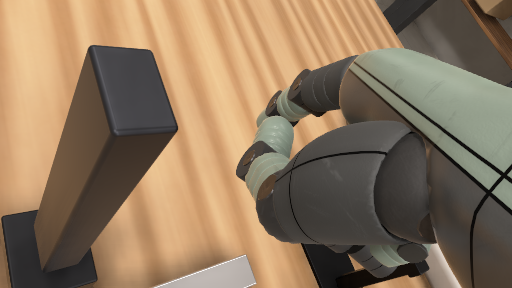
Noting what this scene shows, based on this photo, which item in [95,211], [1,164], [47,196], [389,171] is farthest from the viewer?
[1,164]

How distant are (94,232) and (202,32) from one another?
0.359 m

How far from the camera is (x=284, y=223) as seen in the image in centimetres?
12.4

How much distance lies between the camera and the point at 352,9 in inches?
31.62

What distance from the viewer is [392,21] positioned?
242.7 centimetres

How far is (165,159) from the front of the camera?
0.363m

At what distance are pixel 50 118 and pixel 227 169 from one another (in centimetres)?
17.7

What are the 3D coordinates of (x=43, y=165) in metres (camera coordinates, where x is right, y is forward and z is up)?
(-0.175, 0.298, -0.018)

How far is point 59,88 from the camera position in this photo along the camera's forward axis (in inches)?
13.33

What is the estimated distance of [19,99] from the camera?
314 millimetres

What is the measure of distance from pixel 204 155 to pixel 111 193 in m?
0.245

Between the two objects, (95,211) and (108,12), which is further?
(108,12)

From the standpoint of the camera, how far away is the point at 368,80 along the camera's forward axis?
0.123 meters

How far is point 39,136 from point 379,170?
0.305 m

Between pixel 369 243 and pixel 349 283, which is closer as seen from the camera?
pixel 369 243

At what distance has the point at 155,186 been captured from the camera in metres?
0.343

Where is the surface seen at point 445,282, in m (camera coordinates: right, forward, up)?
(0.242, 0.462, -0.177)

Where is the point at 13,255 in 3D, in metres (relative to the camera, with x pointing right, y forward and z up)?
(-0.157, 0.235, -0.072)

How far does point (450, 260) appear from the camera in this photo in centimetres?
7.6

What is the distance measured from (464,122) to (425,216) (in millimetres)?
23

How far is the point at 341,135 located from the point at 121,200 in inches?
4.08

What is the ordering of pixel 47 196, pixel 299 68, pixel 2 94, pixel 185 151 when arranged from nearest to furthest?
pixel 47 196 < pixel 2 94 < pixel 185 151 < pixel 299 68

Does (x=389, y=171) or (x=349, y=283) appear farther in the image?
(x=349, y=283)
